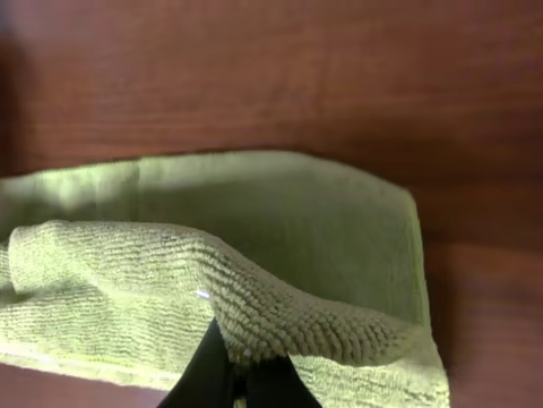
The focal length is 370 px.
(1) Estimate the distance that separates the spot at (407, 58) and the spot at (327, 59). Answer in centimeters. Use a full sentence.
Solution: Between the spot at (407, 58) and the spot at (327, 59), the distance is 3.8 cm.
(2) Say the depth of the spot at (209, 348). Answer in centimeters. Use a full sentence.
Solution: Relative to the camera, the spot at (209, 348) sits at a depth of 7.0 cm.
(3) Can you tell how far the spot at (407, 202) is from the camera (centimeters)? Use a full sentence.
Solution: In camera coordinates, the spot at (407, 202) has a depth of 16.9 cm.
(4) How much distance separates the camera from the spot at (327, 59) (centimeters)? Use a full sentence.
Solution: The depth of the spot at (327, 59) is 19.2 cm.
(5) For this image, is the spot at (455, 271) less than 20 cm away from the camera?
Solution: yes
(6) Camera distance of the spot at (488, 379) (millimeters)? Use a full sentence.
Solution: The depth of the spot at (488, 379) is 152 mm.
